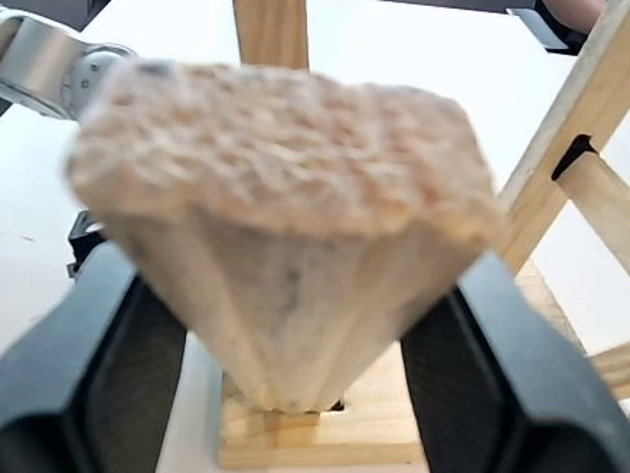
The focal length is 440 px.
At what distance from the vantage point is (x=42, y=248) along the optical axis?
12.36 inches

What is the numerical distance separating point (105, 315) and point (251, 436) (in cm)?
19.7

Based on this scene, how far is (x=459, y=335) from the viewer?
67 millimetres

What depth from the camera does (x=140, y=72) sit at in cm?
5.9

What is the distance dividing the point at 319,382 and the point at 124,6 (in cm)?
68.9

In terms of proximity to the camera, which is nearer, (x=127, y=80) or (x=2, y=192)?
(x=127, y=80)

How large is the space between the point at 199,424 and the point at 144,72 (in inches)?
9.36

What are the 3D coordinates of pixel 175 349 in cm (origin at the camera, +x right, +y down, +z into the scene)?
(-2.7, 2.2, 8.2)

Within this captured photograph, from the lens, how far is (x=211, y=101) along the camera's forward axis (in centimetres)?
5.9

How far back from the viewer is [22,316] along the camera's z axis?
27.7 cm

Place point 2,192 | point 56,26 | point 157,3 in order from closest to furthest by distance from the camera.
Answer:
point 56,26 < point 2,192 < point 157,3

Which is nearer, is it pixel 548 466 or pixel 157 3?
pixel 548 466

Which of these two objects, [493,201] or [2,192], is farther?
[2,192]

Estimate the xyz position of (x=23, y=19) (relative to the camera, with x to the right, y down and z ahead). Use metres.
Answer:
(-0.184, -0.137, 0.257)

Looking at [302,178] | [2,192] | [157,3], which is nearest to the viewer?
[302,178]

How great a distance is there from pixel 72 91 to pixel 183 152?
0.836 feet

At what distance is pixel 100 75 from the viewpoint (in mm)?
252

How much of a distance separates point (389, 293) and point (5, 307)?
1.004 ft

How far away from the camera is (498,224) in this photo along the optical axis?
57mm

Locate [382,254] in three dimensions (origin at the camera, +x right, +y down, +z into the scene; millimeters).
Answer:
(9, 2, 58)

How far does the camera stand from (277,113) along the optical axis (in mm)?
60

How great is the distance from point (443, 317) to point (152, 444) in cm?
5.2

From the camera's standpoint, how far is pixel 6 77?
25.6 cm
